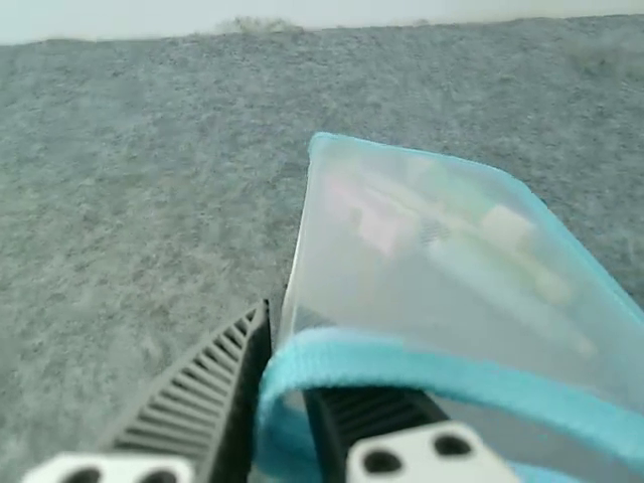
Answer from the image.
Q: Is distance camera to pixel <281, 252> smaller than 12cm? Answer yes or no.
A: no
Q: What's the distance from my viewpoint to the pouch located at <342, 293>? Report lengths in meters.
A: ~0.200m
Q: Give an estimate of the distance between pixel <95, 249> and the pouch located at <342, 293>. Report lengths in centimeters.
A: ~12.8cm
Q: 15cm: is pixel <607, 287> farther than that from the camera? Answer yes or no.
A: yes
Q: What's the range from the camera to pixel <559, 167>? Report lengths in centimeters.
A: ~28.3cm
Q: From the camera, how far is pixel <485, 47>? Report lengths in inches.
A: ~14.5in
